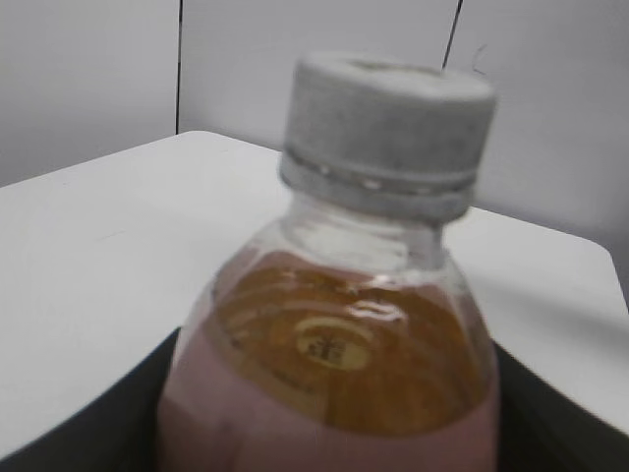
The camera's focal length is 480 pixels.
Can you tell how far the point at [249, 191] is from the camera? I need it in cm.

53 cm

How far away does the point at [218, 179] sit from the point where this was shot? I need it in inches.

22 in

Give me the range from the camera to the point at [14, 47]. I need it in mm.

505 mm

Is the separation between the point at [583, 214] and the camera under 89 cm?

yes

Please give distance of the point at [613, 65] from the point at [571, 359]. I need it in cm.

32 cm

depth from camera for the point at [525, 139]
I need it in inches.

22 in

